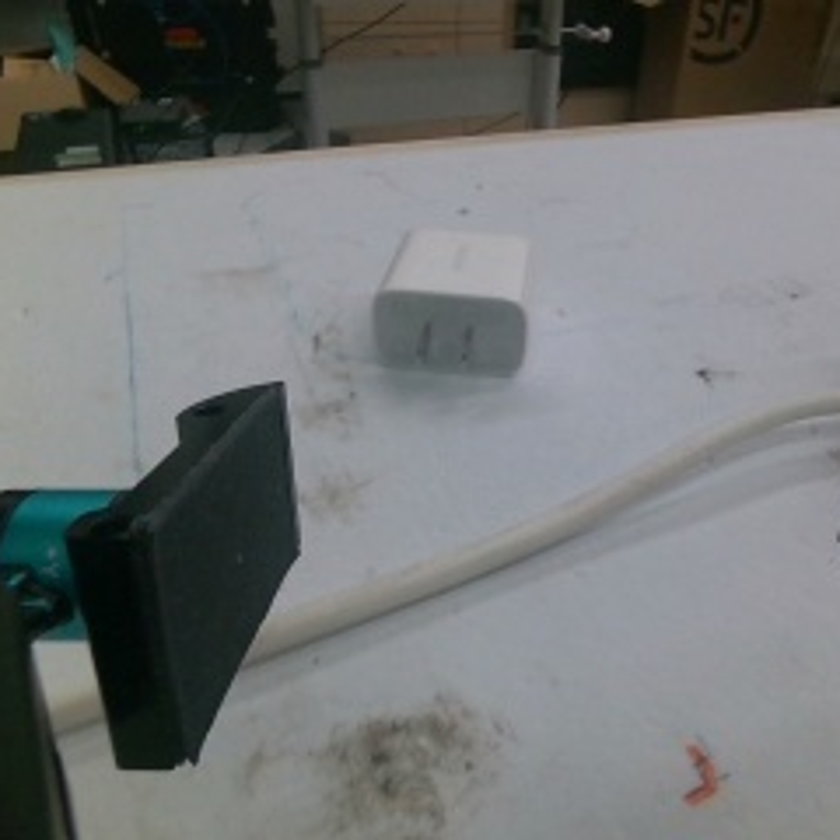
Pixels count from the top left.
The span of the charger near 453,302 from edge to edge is 4.4 cm.
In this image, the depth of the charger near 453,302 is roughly 22.6 cm.
